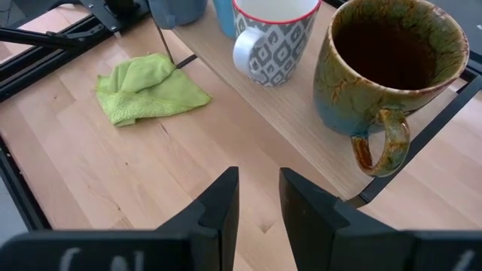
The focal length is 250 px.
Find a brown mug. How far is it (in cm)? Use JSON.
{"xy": [394, 56], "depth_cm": 22.0}
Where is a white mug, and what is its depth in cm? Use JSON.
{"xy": [273, 22], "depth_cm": 20.7}
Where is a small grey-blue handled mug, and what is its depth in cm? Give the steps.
Pixel: (175, 12)
Edges: (152, 14), (202, 14)
Apparent size = 202 - 152 = 50 px
True size: about 7.2 cm
Depth = focal length * true size / apparent size = 250 * 7.2 / 50 = 36.0 cm
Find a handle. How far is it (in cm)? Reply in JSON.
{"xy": [250, 41], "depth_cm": 22.6}
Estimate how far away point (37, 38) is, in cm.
46.6
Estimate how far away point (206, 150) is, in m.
0.43
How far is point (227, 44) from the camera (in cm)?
34.1
